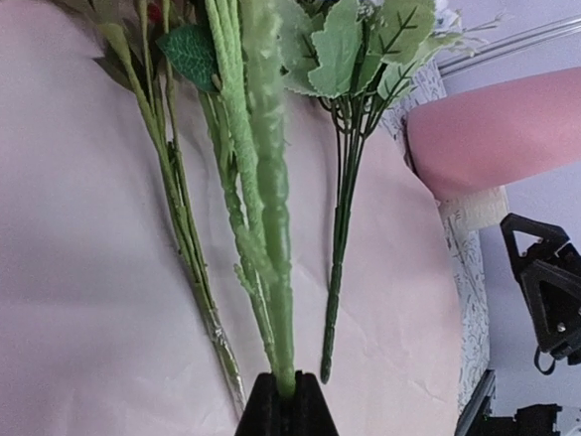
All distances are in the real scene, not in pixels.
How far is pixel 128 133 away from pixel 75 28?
5.5 cm

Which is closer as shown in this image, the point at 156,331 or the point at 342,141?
the point at 156,331

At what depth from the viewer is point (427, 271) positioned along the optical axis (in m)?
0.330

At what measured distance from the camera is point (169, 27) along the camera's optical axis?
0.387 feet

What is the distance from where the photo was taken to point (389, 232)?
0.914 ft

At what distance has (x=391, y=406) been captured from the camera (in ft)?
0.777

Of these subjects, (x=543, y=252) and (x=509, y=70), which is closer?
(x=543, y=252)

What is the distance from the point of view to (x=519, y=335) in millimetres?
595

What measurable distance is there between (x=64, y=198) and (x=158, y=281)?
0.155ft

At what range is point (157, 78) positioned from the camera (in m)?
0.123

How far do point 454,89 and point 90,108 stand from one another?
83.6 centimetres

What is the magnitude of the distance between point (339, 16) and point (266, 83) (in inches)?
4.71

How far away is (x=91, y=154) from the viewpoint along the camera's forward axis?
0.357 ft

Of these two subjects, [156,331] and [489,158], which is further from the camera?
[489,158]

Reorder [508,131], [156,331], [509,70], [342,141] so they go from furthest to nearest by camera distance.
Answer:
1. [509,70]
2. [508,131]
3. [342,141]
4. [156,331]

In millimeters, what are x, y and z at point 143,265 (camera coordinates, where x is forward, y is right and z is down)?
(118, -55, 18)

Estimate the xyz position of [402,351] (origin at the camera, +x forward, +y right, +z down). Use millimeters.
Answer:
(263, 96, 113)

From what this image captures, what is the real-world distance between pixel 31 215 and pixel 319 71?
0.152 metres

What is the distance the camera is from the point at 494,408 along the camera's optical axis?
0.615 m

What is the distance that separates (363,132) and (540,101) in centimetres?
21.8

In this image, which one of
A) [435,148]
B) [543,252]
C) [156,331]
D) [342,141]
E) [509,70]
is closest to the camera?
[156,331]

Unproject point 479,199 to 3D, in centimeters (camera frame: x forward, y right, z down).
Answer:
(43.0, 26.8, -2.6)

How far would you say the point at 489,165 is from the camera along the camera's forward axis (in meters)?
0.316
